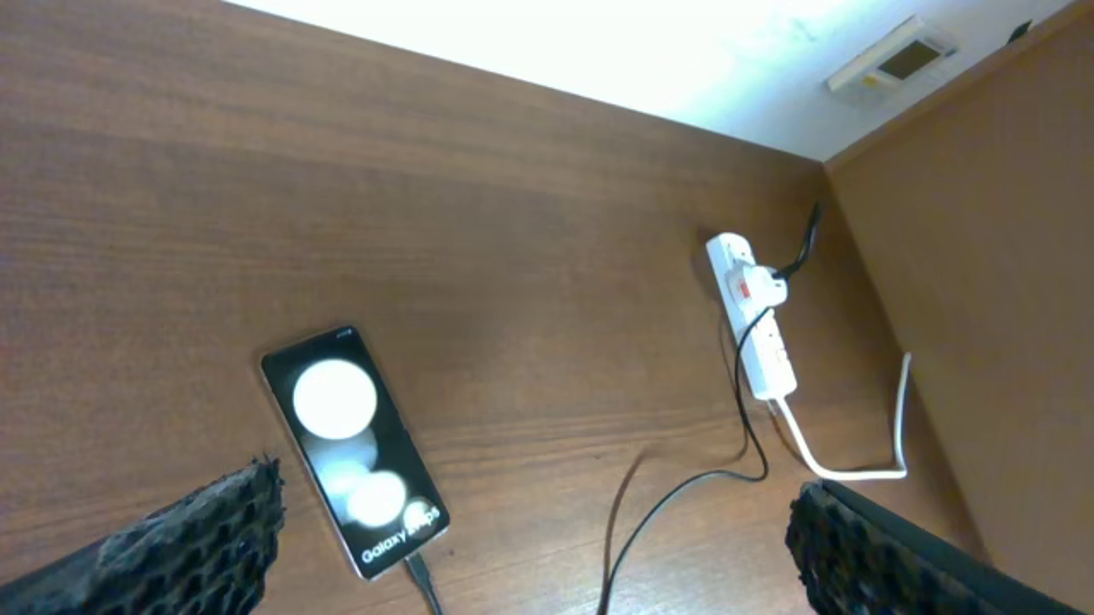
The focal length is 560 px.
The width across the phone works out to 69 mm.
